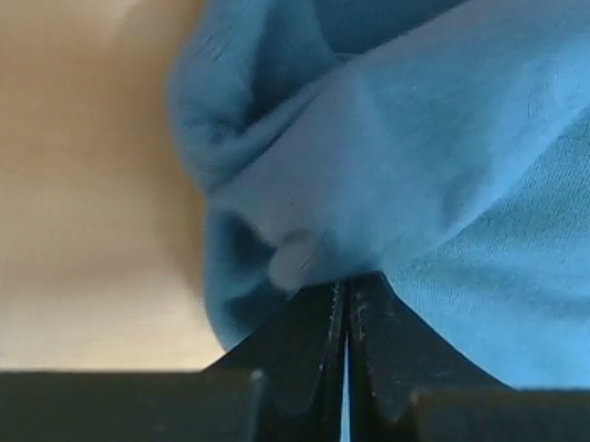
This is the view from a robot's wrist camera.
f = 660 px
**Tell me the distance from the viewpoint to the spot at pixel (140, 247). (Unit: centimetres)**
Approx. 13.3 centimetres.

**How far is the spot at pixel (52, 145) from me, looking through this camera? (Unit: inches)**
Approx. 4.4 inches.

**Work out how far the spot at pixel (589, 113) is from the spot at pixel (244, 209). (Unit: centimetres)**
Approx. 7.7 centimetres.

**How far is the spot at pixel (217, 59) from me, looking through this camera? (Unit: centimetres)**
Approx. 11.2 centimetres.

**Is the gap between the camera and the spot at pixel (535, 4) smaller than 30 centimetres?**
Yes.

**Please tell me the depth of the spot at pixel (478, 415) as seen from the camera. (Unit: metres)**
Approx. 0.032 metres.

